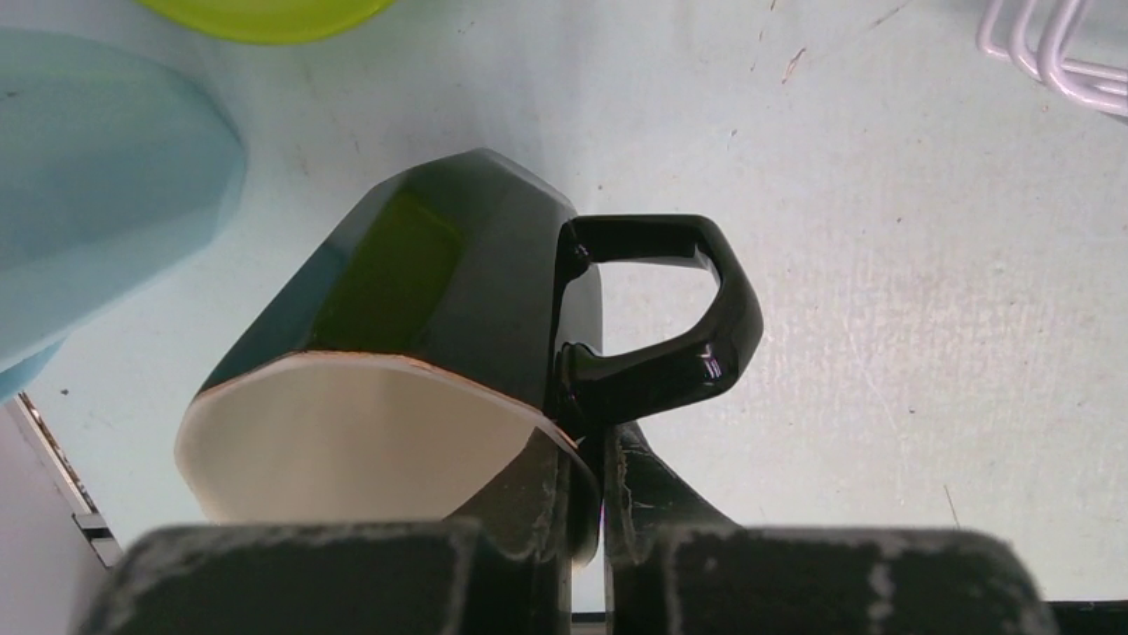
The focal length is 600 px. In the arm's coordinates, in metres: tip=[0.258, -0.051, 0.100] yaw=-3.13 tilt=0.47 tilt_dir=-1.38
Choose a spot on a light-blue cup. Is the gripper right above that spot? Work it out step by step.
Light-blue cup: pixel (121, 153)
Going straight down, the gripper lands at: (614, 288)
Error right in the picture ~ -0.130 m
Error up in the picture ~ 0.058 m
Picture right, in the arm's axes = (cos(yaw), sin(yaw)) = (cos(-3.13), sin(-3.13)) = (-1.000, -0.012)
Picture up, in the arm's axes = (-sin(yaw), cos(yaw)) = (0.012, -1.000)
Move = error right * picture right + error up * picture up = -0.130 * (-1.000, -0.012) + 0.058 * (0.012, -1.000) = (0.131, -0.056) m
New position = tip + move = (0.258, -0.051) + (0.131, -0.056) = (0.389, -0.107) m
Distance to move = sqrt(0.131**2 + (-0.056)**2) = 0.142 m
Lined up (within 0.02 m)? 0.142 >= 0.02, so no
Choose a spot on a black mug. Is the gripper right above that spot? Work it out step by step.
Black mug: pixel (414, 363)
Going straight down, the gripper lands at: (614, 288)
Error right in the picture ~ -0.026 m
Error up in the picture ~ 0.032 m, ignoring height (the point only appears below the landing spot because of the viewpoint)
Picture right, in the arm's axes = (cos(yaw), sin(yaw)) = (cos(-3.13), sin(-3.13)) = (-1.000, -0.012)
Picture up, in the arm's axes = (-sin(yaw), cos(yaw)) = (0.012, -1.000)
Move = error right * picture right + error up * picture up = -0.026 * (-1.000, -0.012) + 0.032 * (0.012, -1.000) = (0.026, -0.032) m
New position = tip + move = (0.258, -0.051) + (0.026, -0.032) = (0.284, -0.083) m
Distance to move = sqrt(0.026**2 + (-0.032)**2) = 0.041 m
Lined up (within 0.02 m)? 0.041 >= 0.02, so no
